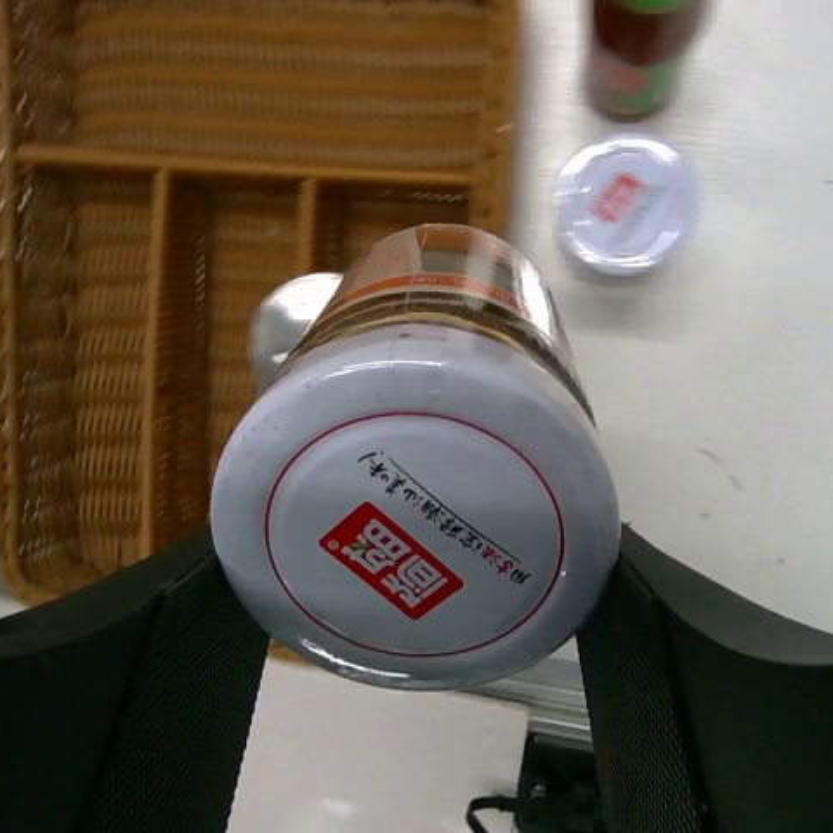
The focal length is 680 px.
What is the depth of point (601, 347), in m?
0.394
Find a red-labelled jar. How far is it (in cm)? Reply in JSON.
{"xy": [641, 39], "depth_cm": 27.2}
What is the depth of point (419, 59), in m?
0.379
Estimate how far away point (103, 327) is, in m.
0.436
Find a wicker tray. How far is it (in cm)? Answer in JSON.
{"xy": [113, 363], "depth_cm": 43.9}
